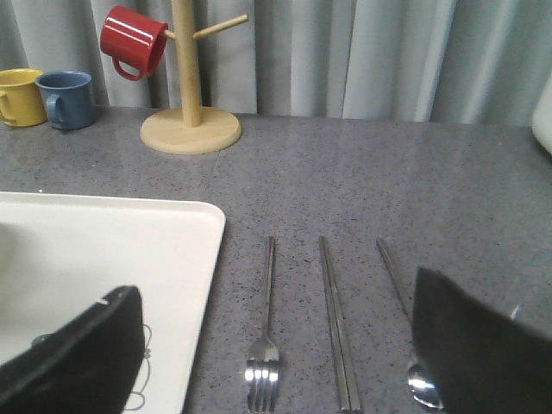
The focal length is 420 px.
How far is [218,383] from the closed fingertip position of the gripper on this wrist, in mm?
223

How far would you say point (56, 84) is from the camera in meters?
0.640

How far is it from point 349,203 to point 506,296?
18.6cm

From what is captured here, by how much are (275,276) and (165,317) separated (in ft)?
0.347

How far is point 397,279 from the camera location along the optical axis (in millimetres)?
400

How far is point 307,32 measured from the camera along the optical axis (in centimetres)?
63.6

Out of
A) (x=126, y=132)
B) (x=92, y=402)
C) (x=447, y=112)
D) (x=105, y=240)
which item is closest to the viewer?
(x=92, y=402)

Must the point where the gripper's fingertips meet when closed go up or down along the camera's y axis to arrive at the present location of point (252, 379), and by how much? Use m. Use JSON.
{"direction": "down", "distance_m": 0.101}

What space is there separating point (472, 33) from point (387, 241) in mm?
392

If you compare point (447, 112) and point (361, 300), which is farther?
point (447, 112)

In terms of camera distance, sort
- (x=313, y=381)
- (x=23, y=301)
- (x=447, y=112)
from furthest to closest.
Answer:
(x=447, y=112) → (x=23, y=301) → (x=313, y=381)

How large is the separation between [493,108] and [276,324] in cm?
55.5

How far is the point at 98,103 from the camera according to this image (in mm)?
729

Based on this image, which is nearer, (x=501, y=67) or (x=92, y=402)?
(x=92, y=402)

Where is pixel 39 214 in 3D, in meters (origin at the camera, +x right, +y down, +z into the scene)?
(-0.253, 0.019, 0.464)

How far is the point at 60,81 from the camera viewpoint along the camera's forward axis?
0.643 metres

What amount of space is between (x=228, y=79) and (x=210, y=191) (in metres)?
0.254

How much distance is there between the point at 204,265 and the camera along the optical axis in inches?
16.01

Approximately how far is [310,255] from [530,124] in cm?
49.9

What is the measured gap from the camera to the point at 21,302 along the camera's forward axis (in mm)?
364

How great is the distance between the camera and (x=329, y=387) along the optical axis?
0.309m

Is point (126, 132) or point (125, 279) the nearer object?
point (125, 279)

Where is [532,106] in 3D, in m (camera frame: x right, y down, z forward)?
(0.411, -0.144, 0.680)

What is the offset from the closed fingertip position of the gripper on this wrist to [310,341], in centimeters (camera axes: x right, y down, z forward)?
(2.6, 8.3, 22.5)

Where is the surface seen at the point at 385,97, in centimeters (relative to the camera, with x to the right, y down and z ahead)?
(18.2, -16.1, 69.3)

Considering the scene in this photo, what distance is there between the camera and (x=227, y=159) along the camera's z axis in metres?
0.584

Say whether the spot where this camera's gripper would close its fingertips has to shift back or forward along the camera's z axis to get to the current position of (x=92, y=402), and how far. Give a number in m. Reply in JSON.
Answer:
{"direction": "back", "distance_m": 0.028}
